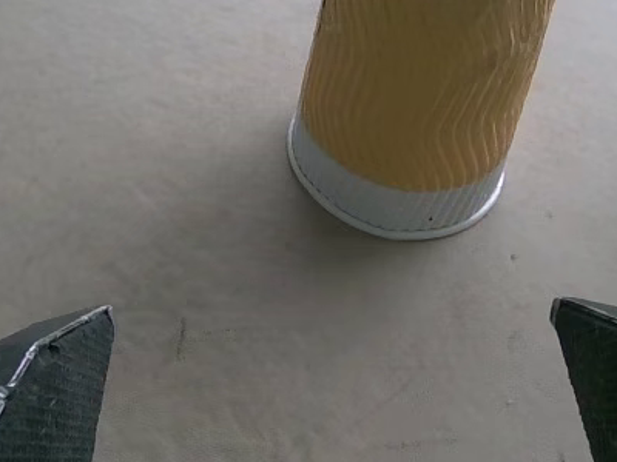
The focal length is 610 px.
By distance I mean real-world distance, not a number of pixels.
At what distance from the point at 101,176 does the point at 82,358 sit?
0.108m

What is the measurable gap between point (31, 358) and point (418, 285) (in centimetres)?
11.5

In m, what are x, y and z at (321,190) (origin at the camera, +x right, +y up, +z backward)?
(0.004, 0.012, -0.185)

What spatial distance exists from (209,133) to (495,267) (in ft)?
0.320

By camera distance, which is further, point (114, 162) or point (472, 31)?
point (114, 162)

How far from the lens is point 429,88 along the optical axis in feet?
0.499

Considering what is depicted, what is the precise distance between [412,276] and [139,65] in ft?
0.404

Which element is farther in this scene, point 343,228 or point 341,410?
point 343,228

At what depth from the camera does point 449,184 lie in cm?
17.4

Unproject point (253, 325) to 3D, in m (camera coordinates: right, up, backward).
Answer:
(-0.014, -0.025, -0.156)

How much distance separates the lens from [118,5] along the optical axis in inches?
9.28

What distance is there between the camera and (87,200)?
177mm

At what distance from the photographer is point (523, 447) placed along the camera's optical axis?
141 mm

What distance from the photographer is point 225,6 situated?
9.43 inches

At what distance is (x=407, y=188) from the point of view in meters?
0.173

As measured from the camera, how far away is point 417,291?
0.545 feet

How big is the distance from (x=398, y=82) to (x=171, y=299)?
8.0cm

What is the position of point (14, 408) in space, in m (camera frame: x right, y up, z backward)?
(-0.033, -0.020, -0.066)

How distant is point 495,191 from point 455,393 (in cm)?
6.9

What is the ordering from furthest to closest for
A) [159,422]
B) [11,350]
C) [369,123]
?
[369,123]
[159,422]
[11,350]

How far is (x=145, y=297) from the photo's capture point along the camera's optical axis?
0.159 metres

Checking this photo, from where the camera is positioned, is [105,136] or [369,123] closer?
[369,123]

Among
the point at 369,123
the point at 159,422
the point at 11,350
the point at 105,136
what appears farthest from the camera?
the point at 105,136
